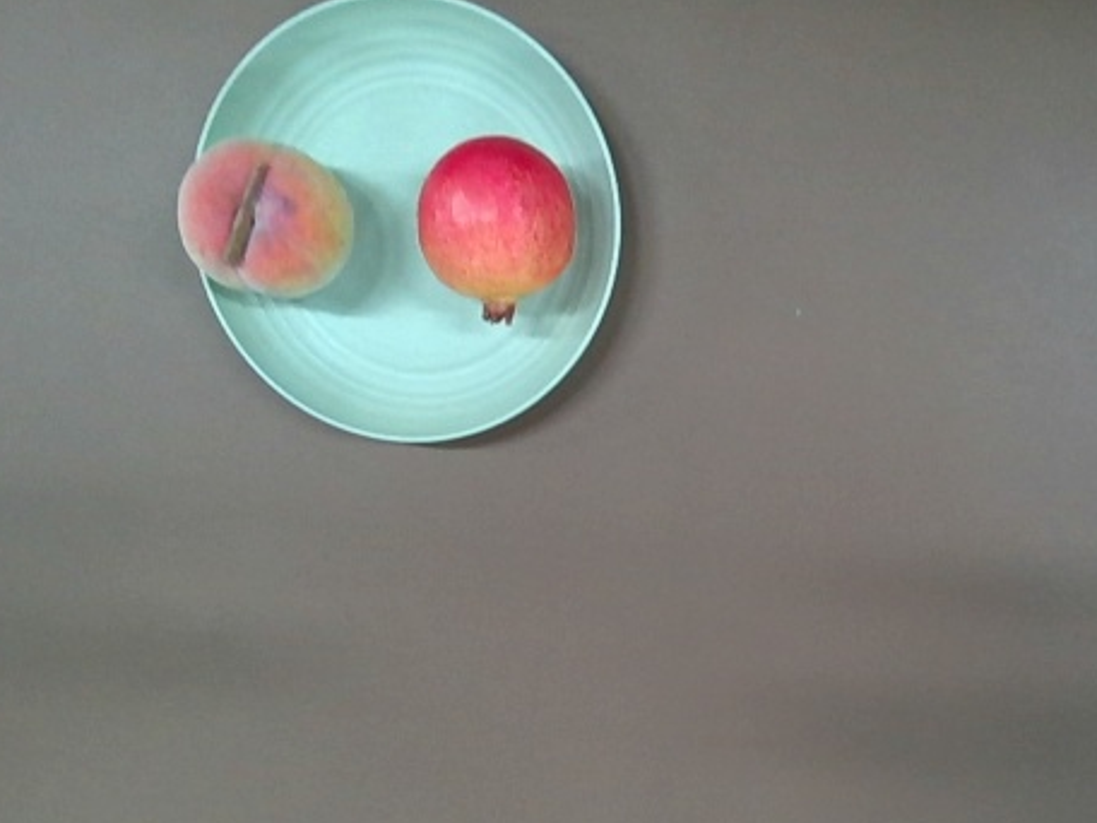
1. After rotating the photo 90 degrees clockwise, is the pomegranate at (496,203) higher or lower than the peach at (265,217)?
Lower.
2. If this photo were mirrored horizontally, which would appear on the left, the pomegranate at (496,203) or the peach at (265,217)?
The pomegranate.
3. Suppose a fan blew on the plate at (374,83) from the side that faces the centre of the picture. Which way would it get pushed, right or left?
Left.
